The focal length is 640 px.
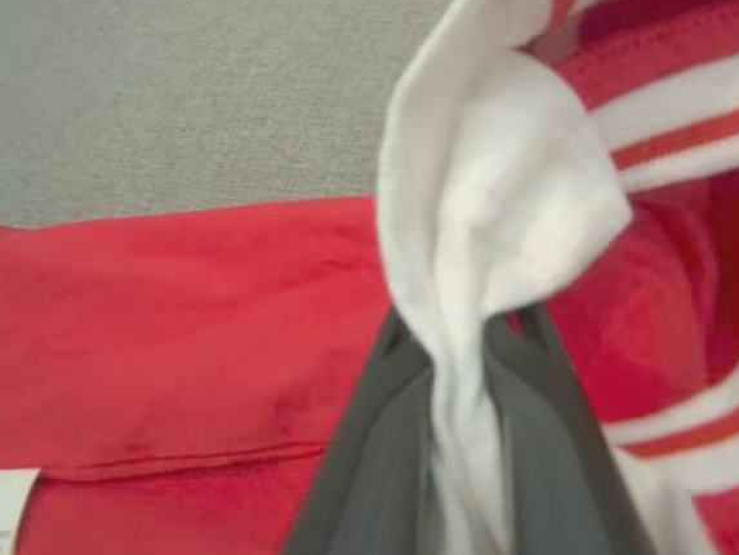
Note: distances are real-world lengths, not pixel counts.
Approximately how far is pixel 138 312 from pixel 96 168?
0.337 feet

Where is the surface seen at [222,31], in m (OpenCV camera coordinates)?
(-0.072, -0.120, 0.310)

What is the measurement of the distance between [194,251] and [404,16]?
0.138m

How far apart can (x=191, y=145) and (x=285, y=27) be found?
7.4 cm

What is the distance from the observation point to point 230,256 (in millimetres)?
219

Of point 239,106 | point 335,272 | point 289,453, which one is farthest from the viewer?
point 239,106

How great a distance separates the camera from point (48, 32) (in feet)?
1.211

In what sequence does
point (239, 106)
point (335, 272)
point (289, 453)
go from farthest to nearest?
point (239, 106)
point (335, 272)
point (289, 453)

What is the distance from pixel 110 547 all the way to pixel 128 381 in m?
0.046

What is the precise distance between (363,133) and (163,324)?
3.88 inches

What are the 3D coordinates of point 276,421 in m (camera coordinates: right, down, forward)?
(-0.025, 0.039, 0.183)

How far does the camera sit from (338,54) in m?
0.273

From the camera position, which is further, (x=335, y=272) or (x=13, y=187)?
(x=13, y=187)

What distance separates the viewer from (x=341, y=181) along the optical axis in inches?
9.28

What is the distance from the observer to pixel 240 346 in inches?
7.80

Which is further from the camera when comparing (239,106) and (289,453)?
(239,106)

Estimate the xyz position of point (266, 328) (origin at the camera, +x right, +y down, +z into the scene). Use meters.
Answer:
(-0.031, 0.015, 0.199)

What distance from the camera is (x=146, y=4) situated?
0.349 metres

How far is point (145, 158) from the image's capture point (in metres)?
0.280

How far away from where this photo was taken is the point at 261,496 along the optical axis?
179 mm

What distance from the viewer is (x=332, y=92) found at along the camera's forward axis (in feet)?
0.860

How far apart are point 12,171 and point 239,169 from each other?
0.417ft

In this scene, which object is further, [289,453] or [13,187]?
[13,187]
